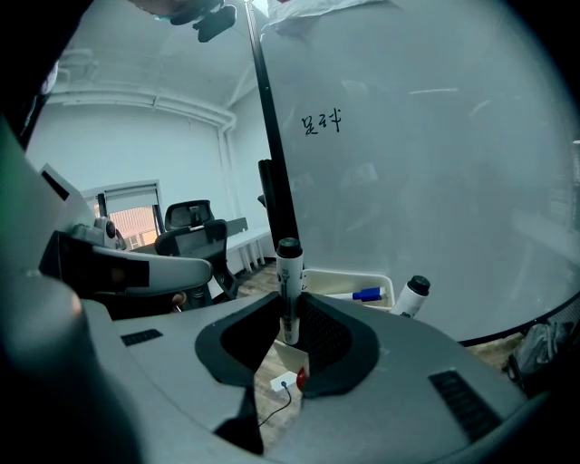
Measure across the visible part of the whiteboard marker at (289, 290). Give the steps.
Physical span ≈ 1.6 cm
Edges: (279, 291), (302, 290)
Apparent span = √((302 − 279)² + (291 − 290)²) = 23 px
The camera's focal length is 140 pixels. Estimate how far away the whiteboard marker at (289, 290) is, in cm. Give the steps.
Distance = focal length × physical span / apparent span = 140 × 1.6 / 23 = 9.7 cm
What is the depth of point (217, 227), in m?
0.923
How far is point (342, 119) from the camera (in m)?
0.123
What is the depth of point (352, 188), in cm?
14.1
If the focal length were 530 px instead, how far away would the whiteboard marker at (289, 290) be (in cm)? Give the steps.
Distance = focal length × physical span / apparent span = 530 × 1.6 / 23 = 36.9 cm
